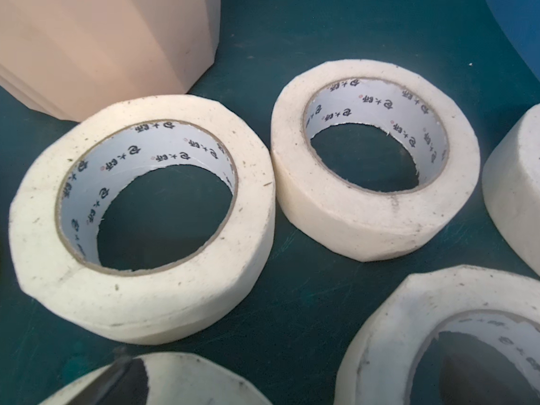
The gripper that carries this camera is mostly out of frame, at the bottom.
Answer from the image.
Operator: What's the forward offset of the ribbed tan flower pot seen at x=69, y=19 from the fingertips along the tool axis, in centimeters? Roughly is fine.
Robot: The ribbed tan flower pot seen at x=69, y=19 is 11 centimeters ahead.
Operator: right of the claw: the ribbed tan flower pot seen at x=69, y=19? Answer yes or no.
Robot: No.
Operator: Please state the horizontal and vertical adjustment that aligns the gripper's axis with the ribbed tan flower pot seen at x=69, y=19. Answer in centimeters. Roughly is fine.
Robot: The alignment correction needed for the ribbed tan flower pot seen at x=69, y=19 in the end effector's frame is 10 centimeters to the left and 9 centimeters up.
